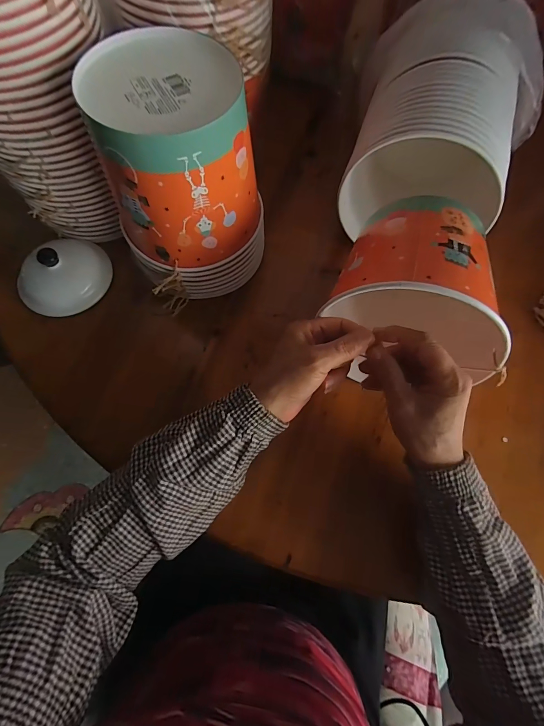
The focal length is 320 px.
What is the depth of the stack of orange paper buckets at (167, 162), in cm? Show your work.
Endpoints: (134, 29), (228, 294)
True size: about 29.3 cm
Apparent size = sqrt((228 - 134)^2 + (294 - 29)^2) = 281 px
Distance from the camera = focal length * true size / apparent size = 320 * 29.3 / 281 = 33.4 cm
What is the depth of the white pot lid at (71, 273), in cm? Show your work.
Endpoints: (17, 278), (112, 278)
True size: about 11.3 cm
Apparent size = 112 - 17 = 95 px
Distance from the camera = focal length * true size / apparent size = 320 * 11.3 / 95 = 38.1 cm
